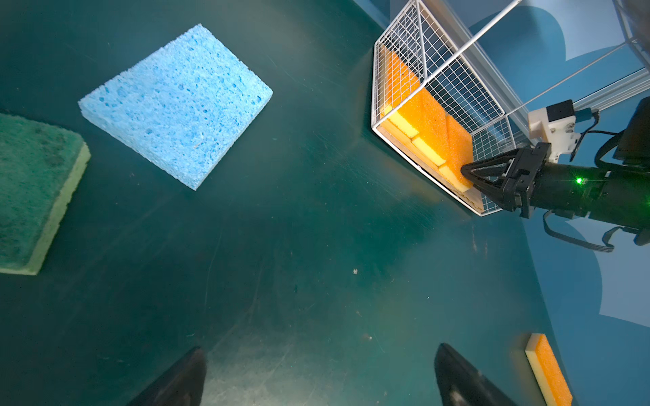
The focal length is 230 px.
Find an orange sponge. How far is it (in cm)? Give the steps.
Position in the image: (459, 138)
Edge pixels: (455, 188), (457, 121)
Size in the image = √((457 - 455)² + (188 - 121)²) = 67 px
Actual size ≈ 11.9 cm
Distance = focal length × actual size / size in the image = 230 × 11.9 / 67 = 40.9 cm
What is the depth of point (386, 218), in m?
0.279
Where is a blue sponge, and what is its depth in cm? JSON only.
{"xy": [181, 105], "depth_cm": 16.4}
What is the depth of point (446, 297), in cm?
30.8
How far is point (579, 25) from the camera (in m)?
0.426
